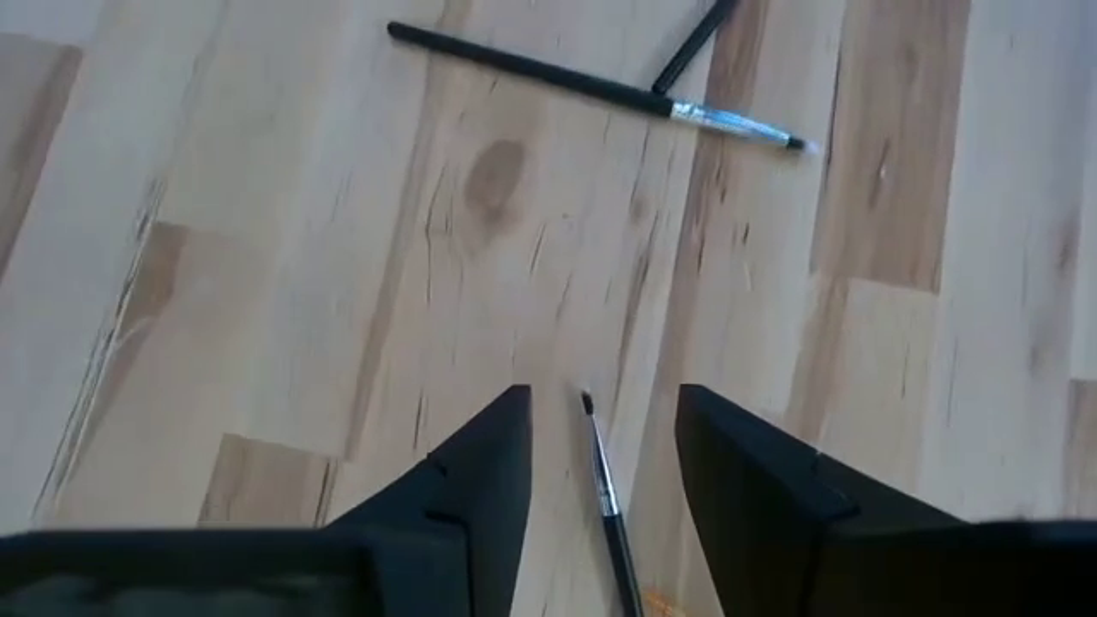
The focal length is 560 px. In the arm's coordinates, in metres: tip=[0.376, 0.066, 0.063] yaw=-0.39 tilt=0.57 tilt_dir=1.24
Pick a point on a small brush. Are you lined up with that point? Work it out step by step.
Small brush: pixel (604, 489)
Going straight down, the gripper lands at: (601, 411)
Error right in the picture ≈ 0.001 m
Error up in the picture ≈ -0.023 m
Picture right, in the arm's axes = (cos(yaw), sin(yaw)) = (cos(-0.39), sin(-0.39)) = (0.925, -0.380)
Picture up, in the arm's axes = (-sin(yaw), cos(yaw)) = (0.380, 0.925)
Move = error right × picture right + error up × picture up = 0.001 × (0.925, -0.380) + (-0.023) × (0.380, 0.925) = (-0.008, -0.022) m
New position = tip + move = (0.376, 0.066) + (-0.008, -0.022) = (0.368, 0.044) m
Distance to move = √((-0.008)² + (-0.022)²) = 0.023 m
Lined up (within 0.02 m)? 0.023 ≥ 0.02, so no
